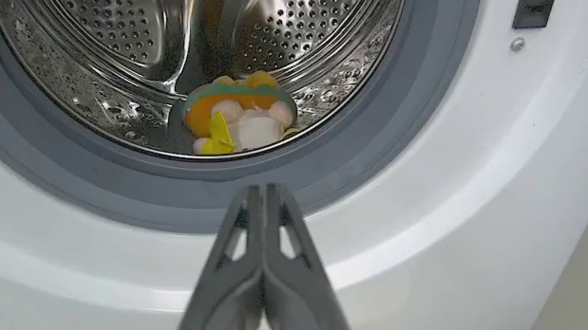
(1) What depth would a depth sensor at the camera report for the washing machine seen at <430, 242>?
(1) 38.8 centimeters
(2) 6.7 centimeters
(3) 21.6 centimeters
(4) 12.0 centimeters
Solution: 1
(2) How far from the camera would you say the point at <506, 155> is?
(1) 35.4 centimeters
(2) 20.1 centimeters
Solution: 1
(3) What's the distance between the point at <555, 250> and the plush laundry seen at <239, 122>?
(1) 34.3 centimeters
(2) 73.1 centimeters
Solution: 1
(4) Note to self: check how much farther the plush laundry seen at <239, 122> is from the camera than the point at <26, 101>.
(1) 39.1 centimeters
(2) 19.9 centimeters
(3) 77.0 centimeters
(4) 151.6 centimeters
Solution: 2
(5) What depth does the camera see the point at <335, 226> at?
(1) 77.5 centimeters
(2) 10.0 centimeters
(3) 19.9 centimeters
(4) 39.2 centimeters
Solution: 4
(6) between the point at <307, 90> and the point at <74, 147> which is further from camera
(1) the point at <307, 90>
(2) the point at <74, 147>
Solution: 1
